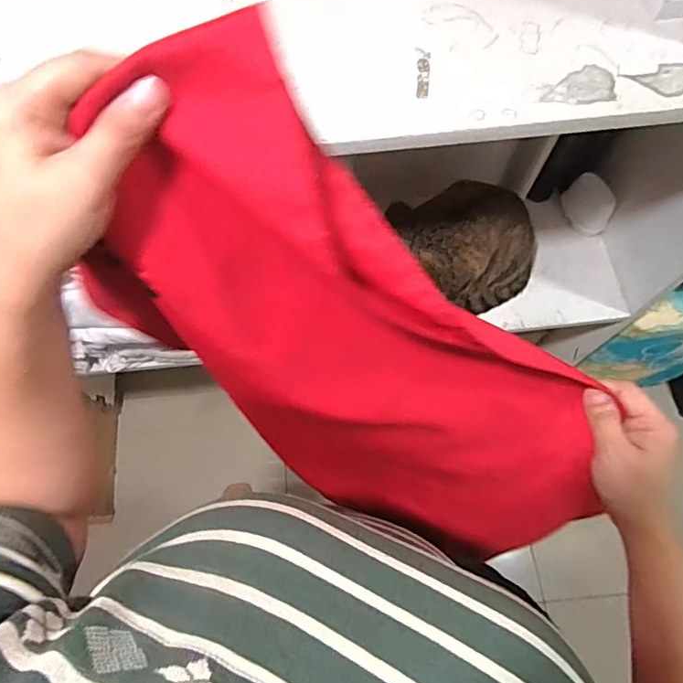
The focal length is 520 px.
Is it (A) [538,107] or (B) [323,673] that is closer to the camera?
(B) [323,673]

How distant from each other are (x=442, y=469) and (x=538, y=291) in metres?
0.575

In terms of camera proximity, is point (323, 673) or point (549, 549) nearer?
point (323, 673)

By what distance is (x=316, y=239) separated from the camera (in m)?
0.250

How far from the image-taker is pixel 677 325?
0.996m

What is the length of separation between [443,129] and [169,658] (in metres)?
0.432

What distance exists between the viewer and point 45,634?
203mm

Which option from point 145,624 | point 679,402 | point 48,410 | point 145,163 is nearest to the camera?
point 145,624

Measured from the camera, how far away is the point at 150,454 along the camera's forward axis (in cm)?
141.7

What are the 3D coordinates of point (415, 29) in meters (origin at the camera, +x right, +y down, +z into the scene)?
(0.071, -0.305, 0.505)

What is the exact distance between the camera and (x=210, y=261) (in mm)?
293

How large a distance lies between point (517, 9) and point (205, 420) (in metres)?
1.208

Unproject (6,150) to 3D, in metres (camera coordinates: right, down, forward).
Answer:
(-0.140, -0.080, 0.209)

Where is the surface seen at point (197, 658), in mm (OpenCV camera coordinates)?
(-59, 128, 210)

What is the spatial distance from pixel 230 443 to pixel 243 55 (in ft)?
4.256

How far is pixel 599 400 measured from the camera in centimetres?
40.3

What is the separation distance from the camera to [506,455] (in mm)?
449

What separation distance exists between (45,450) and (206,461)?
116.0 centimetres

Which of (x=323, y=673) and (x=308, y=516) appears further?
(x=308, y=516)

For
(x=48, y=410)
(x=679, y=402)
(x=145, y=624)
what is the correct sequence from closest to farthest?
(x=145, y=624) < (x=48, y=410) < (x=679, y=402)

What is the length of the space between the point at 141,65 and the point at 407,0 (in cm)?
40.3

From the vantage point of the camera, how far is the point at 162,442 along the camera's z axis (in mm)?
1423

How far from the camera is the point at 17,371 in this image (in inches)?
10.40
